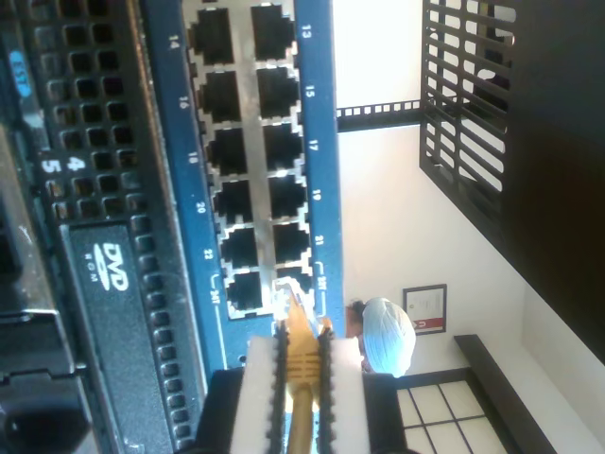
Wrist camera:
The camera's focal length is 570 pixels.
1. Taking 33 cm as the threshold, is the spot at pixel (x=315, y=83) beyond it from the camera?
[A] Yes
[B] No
[B]
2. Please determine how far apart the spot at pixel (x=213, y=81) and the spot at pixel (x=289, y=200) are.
4 cm
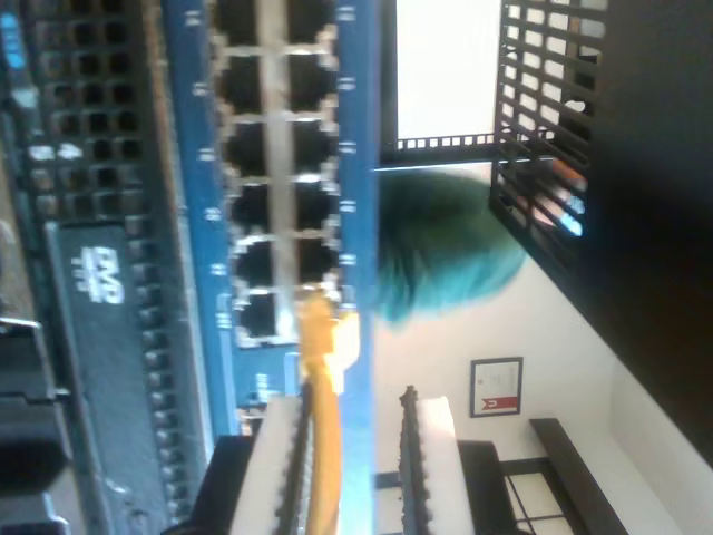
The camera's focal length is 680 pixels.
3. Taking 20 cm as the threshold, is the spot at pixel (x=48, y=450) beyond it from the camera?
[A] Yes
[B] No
[B]
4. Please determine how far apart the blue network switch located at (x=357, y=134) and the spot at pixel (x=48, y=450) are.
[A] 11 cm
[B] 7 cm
[A]
